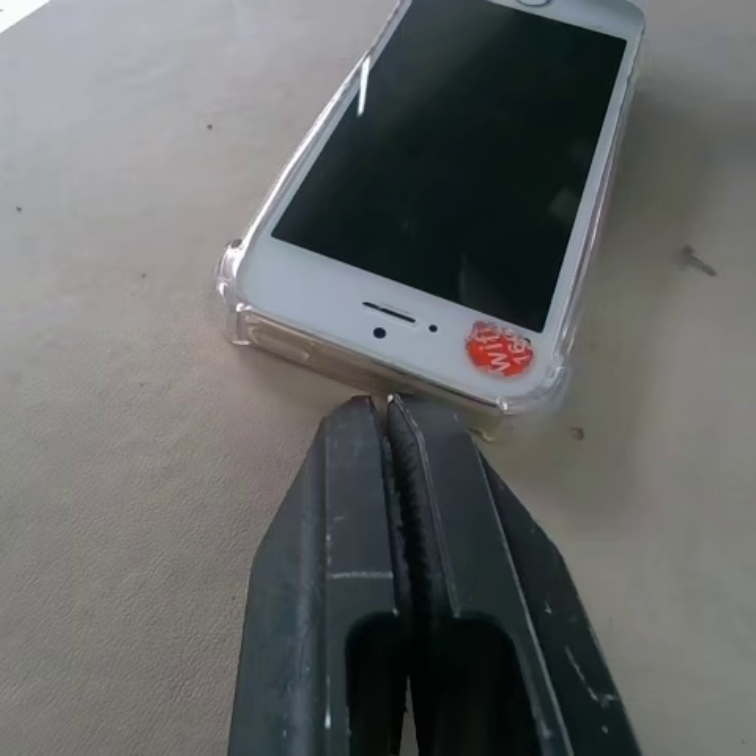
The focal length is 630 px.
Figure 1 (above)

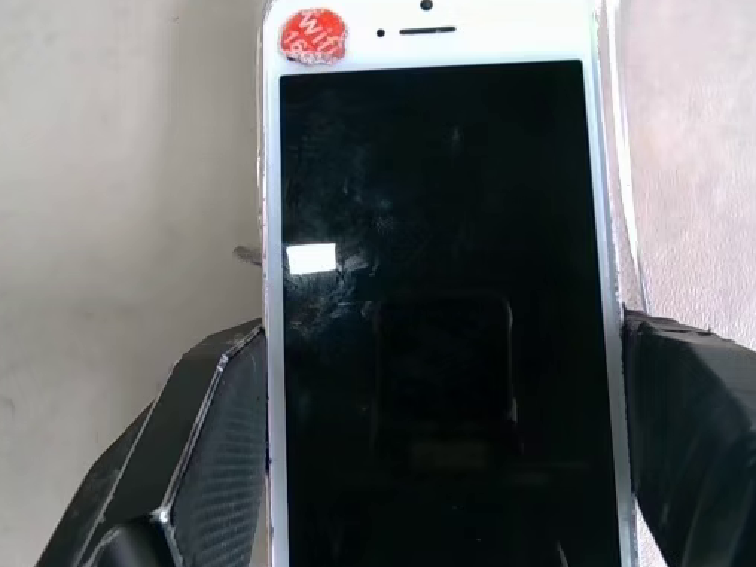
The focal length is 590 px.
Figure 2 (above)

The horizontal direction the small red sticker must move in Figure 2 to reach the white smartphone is right.
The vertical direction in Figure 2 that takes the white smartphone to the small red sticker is up.
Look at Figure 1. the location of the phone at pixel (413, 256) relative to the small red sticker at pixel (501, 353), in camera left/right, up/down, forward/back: 1.3 cm left, 1.8 cm up and 1.0 cm forward
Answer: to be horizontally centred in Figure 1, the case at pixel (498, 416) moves left.
